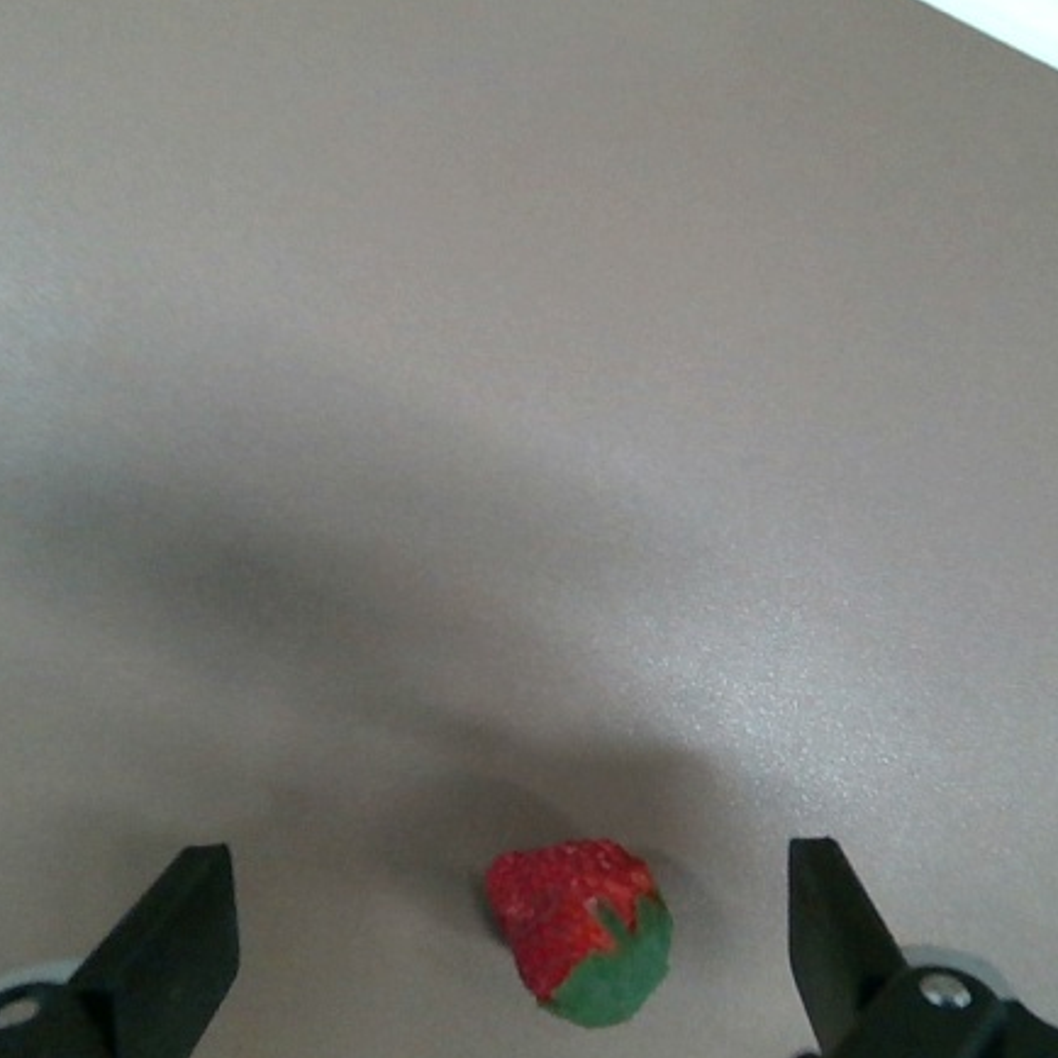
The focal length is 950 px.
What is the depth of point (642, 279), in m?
0.206
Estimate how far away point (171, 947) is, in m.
0.126
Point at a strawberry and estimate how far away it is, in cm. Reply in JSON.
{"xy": [578, 903], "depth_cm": 17.1}
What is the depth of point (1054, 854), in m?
0.199
